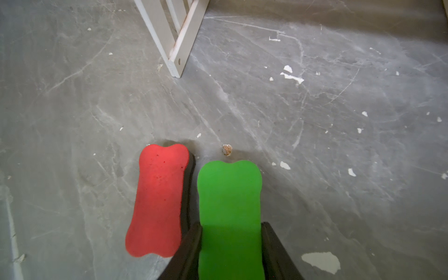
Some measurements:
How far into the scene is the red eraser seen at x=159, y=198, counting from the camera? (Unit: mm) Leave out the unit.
107
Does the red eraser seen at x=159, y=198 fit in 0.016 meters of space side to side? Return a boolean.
false
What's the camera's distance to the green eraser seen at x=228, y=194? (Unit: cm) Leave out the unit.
9.0
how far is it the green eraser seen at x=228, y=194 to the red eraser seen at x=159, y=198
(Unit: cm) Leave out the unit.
5.1
